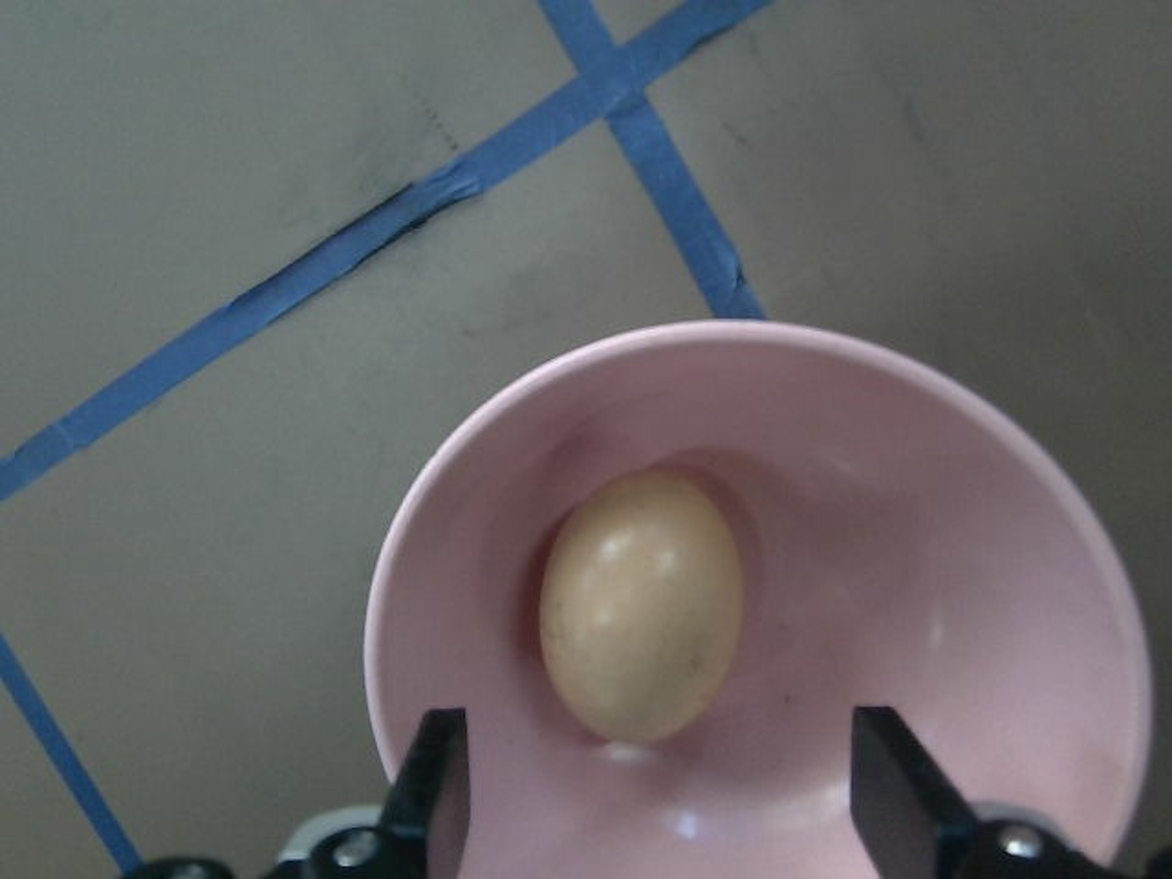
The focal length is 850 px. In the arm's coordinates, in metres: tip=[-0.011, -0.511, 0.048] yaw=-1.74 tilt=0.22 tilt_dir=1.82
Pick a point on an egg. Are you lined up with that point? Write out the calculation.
Egg: pixel (641, 586)
Where the gripper would land: (663, 715)
Gap right in the image ≈ -0.006 m
Gap up in the image ≈ 0.026 m
Image right, in the arm's axes = (cos(yaw), sin(yaw)) = (cos(-1.74), sin(-1.74)) = (-0.168, -0.986)
Image up, in the arm's axes = (-sin(yaw), cos(yaw)) = (0.986, -0.168)
Move = gap right * image right + gap up * image up = -0.006 * (-0.168, -0.986) + 0.026 * (0.986, -0.168) = (0.027, 0.002) m
Target = tip + move = (-0.011, -0.511) + (0.027, 0.002) = (0.016, -0.509) m
Length of the move = sqrt(0.027^2 + 0.002^2) = 0.027 m
Lined up (within 0.02 m)? 0.027 >= 0.02, so no
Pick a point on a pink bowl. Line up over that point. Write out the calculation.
Pink bowl: pixel (938, 577)
Where the gripper would land: (663, 715)
Gap right in the image ≈ 0.053 m
Gap up in the image ≈ 0.027 m
Image right, in the arm's axes = (cos(yaw), sin(yaw)) = (cos(-1.74), sin(-1.74)) = (-0.168, -0.986)
Image up, in the arm's axes = (-sin(yaw), cos(yaw)) = (0.986, -0.168)
Move = gap right * image right + gap up * image up = 0.053 * (-0.168, -0.986) + 0.027 * (0.986, -0.168) = (0.018, -0.057) m
Target = tip + move = (-0.011, -0.511) + (0.018, -0.057) = (0.007, -0.568) m
Length of the move = sqrt(0.018^2 + (-0.057)^2) = 0.060 m
Lined up before the move (within 0.02 m)? 0.060 >= 0.02, so no
